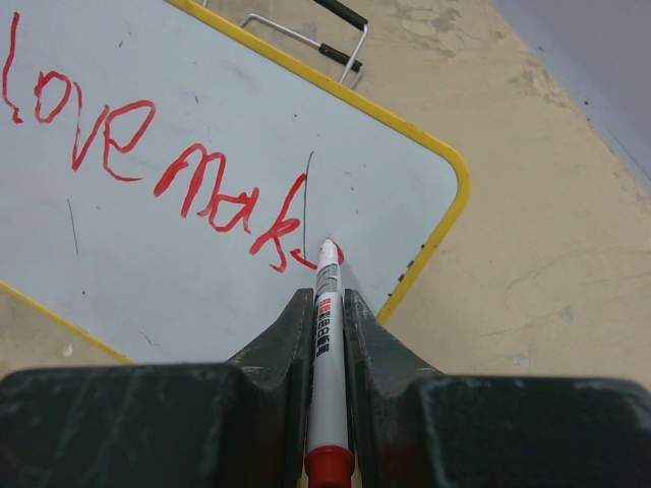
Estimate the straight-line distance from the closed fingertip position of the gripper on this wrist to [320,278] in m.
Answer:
0.01

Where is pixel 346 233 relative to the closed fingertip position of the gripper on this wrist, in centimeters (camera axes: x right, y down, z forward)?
(0.8, -2.6, 4.5)

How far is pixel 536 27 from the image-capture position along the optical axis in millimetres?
511

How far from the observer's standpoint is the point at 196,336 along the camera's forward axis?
0.23m

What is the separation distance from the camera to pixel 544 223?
41.8 cm

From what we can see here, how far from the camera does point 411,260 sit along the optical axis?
7.53 inches

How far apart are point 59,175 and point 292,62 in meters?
0.14

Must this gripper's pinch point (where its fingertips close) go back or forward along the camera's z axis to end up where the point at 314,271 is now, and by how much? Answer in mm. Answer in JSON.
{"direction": "forward", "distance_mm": 53}

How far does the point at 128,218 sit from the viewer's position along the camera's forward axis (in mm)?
217

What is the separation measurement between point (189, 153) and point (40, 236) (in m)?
0.11

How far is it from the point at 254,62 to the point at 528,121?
1.266ft

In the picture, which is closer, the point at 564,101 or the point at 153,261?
the point at 153,261

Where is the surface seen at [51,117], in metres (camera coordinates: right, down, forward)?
(-0.151, -0.071, 0.211)

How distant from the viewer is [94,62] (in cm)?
19.8

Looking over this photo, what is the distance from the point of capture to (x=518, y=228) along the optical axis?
0.41m

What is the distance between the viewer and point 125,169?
0.21 metres

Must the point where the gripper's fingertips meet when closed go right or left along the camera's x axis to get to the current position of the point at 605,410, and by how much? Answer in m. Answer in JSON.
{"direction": "right", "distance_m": 0.024}

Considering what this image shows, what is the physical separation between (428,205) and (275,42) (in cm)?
36.7

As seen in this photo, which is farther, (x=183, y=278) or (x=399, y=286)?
(x=183, y=278)

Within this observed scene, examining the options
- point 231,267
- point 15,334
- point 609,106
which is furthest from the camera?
point 609,106

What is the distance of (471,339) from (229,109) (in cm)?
29.2

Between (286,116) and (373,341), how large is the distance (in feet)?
0.42

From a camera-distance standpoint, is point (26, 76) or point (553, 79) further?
point (553, 79)

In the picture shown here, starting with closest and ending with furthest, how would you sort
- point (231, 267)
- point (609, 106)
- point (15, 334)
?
1. point (231, 267)
2. point (15, 334)
3. point (609, 106)

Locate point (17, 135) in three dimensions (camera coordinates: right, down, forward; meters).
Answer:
(-0.173, -0.063, 0.217)

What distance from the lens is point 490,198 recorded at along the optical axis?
0.42m

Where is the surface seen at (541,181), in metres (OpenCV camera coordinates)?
(0.228, -0.075, 0.435)
